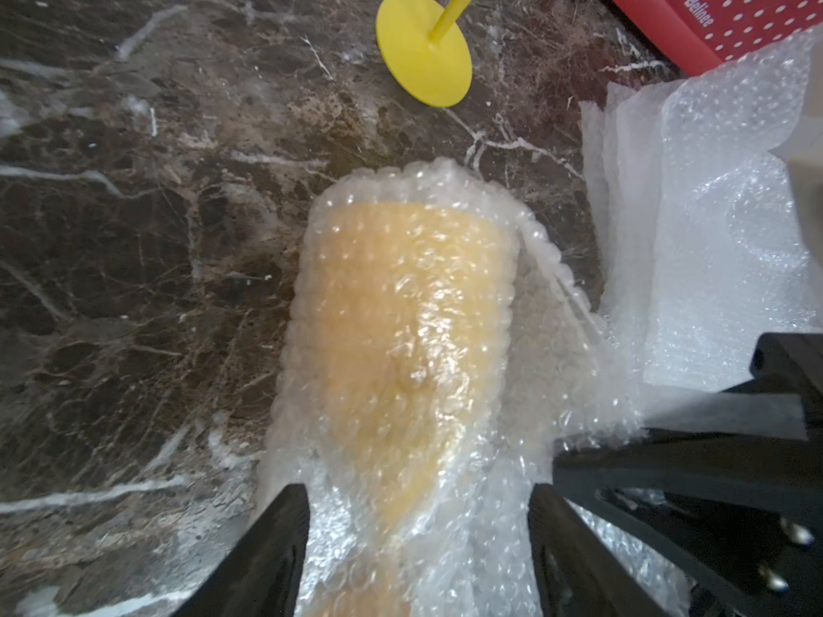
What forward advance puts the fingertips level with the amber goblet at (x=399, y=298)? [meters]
roughly 0.054m
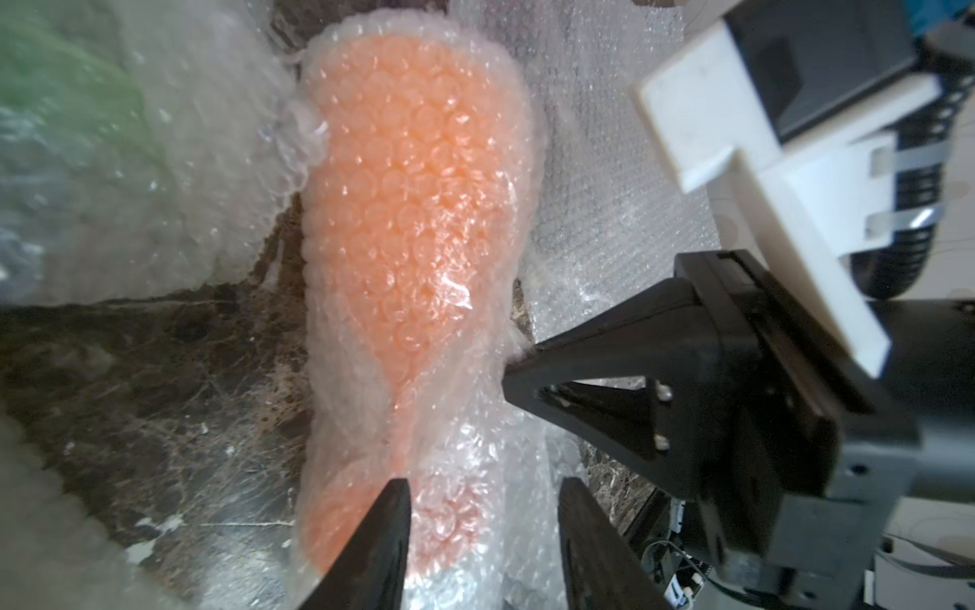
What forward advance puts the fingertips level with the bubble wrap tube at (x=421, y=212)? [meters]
roughly 0.047m
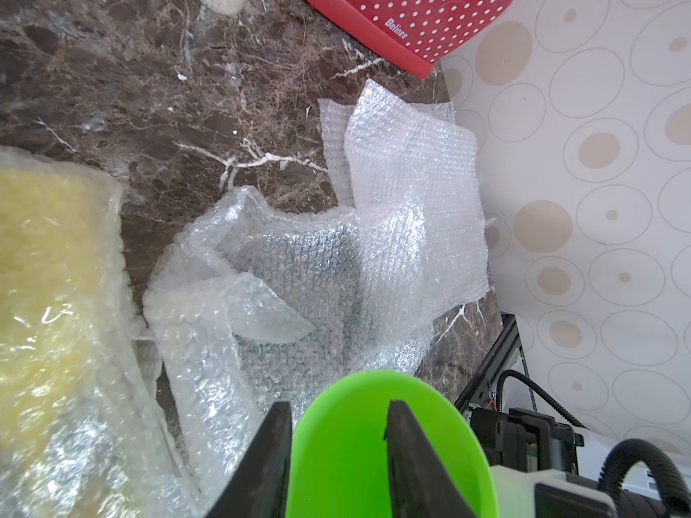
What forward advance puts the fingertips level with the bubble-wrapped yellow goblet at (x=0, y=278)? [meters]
roughly 0.036m
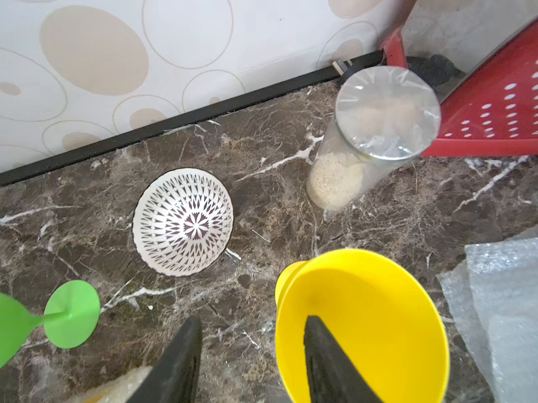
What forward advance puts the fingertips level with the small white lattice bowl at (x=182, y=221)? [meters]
roughly 0.185m
